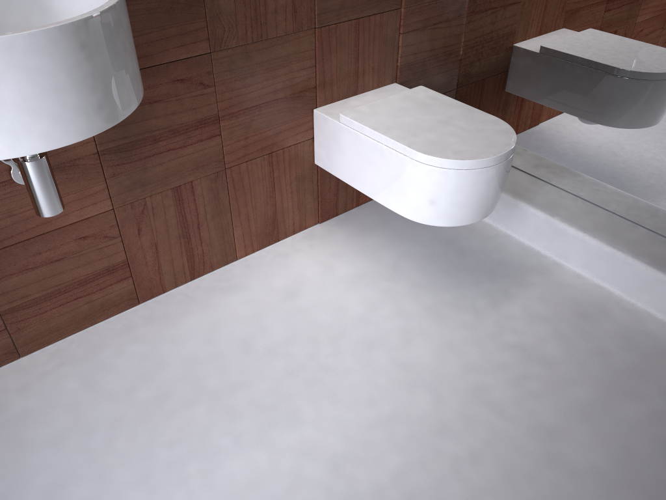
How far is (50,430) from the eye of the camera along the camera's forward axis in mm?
1283

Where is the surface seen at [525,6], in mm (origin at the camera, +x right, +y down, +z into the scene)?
(571, -721, 1708)

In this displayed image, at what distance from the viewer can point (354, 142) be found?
5.17ft

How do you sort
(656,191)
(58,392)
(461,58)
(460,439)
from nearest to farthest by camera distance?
(460,439) < (58,392) < (656,191) < (461,58)

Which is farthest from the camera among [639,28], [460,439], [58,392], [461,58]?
[461,58]

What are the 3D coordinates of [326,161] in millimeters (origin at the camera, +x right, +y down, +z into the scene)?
(-20, -263, 1720)

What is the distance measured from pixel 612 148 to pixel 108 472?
1553 millimetres

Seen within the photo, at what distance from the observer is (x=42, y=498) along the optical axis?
3.80ft

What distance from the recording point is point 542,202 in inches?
70.9

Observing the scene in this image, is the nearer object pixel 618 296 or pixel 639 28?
pixel 639 28

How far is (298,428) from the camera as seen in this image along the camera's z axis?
1.29 m

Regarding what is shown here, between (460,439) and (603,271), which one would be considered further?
(603,271)

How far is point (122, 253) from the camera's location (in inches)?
58.8

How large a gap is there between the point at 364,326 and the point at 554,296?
56cm

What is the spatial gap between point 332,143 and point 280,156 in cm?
16

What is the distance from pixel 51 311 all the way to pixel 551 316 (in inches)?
51.5

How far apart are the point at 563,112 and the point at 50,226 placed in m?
1.46

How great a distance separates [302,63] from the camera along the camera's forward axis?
1570 millimetres

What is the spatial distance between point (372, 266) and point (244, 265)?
0.39 m

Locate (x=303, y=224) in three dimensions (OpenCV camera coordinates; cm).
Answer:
(-10, -8, 188)

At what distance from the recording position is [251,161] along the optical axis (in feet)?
5.32

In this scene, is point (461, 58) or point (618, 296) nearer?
point (618, 296)

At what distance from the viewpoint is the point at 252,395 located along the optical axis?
1.36 m
